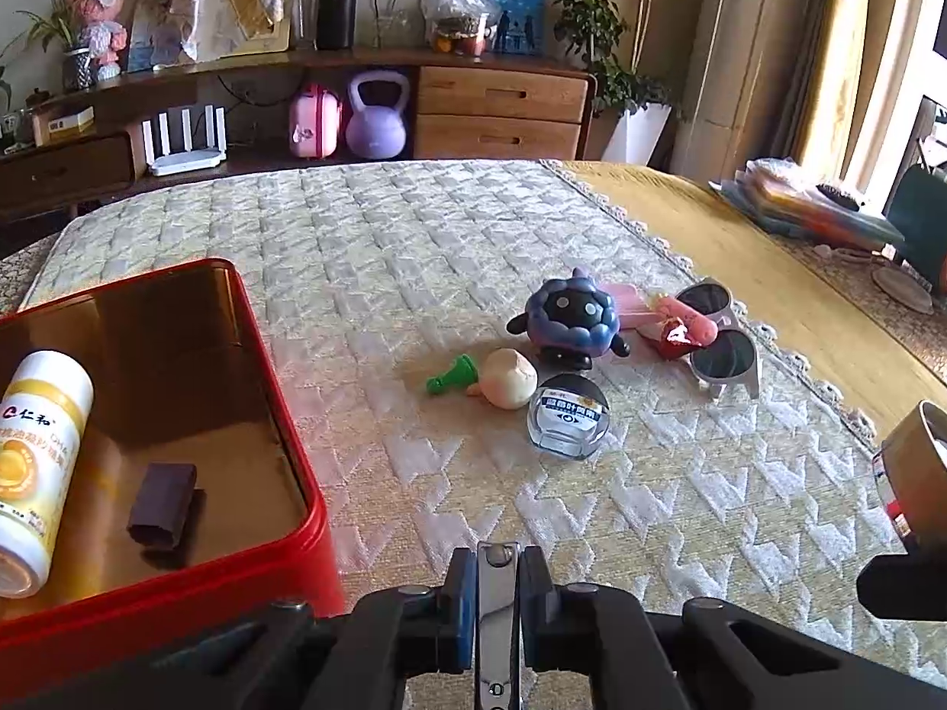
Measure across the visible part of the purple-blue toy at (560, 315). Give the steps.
True span ≈ 4.7 cm
Edges: (536, 292), (601, 354)
Span in pixels = √((601 - 536)² + (354 - 292)²) = 90 px
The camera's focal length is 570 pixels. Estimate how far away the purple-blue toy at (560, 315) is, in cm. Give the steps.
Distance from the camera = focal length · true span / span in pixels = 570 · 4.7 / 90 = 29.8 cm
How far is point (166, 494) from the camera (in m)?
0.20
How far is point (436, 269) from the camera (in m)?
0.39
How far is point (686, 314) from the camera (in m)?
0.34
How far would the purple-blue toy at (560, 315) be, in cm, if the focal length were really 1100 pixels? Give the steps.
Distance from the camera = focal length · true span / span in pixels = 1100 · 4.7 / 90 = 57.4 cm
